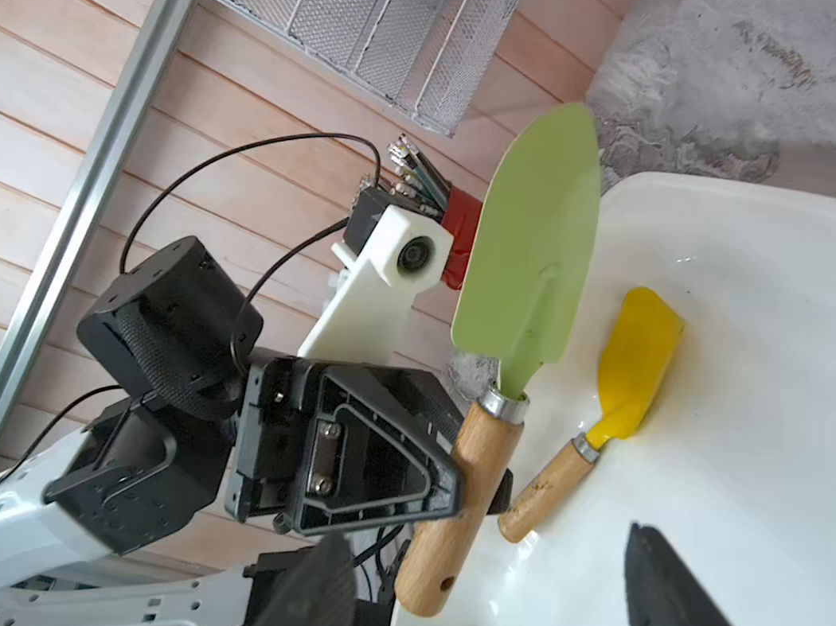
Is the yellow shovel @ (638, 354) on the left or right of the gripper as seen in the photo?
My answer: right.
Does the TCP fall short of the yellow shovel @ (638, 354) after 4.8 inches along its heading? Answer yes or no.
Yes
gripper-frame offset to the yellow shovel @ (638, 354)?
Move the gripper 3.5 inches right, 4.5 inches down and 8.4 inches forward.
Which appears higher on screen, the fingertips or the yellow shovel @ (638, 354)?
In the image, the yellow shovel @ (638, 354) appears higher than the fingertips.
